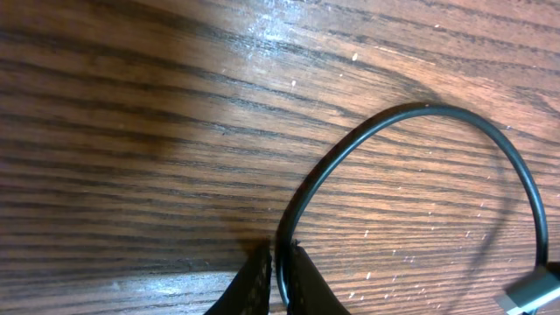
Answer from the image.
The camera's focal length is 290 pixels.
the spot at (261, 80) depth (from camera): 7.5 cm.
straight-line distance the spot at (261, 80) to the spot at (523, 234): 16.3 cm.
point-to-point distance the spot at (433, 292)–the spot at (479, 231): 3.8 cm.
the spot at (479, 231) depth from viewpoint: 13.4 cm.
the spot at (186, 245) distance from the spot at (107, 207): 2.5 cm.
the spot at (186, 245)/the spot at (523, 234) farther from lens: The spot at (523, 234).
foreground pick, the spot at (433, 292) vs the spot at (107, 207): The spot at (107, 207).
